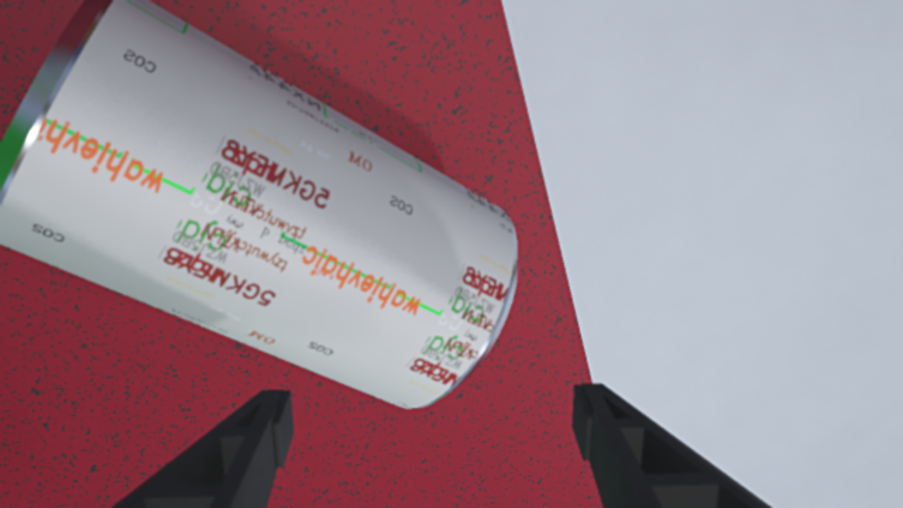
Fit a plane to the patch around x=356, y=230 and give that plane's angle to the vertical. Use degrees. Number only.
54
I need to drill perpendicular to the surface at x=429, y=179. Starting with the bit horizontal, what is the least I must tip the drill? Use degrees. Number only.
8
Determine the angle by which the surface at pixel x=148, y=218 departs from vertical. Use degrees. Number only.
85
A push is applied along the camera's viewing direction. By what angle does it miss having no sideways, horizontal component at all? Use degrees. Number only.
32
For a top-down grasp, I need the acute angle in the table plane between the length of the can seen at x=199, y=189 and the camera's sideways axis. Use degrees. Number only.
36
